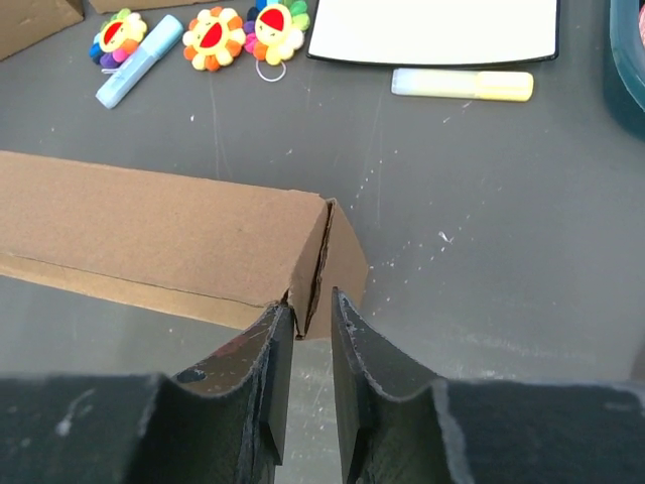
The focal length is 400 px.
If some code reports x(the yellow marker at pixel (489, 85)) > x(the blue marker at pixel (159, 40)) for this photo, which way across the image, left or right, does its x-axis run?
right

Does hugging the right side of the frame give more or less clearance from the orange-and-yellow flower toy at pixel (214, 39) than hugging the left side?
more

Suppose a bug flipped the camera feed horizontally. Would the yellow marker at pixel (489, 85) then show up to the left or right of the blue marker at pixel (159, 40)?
left

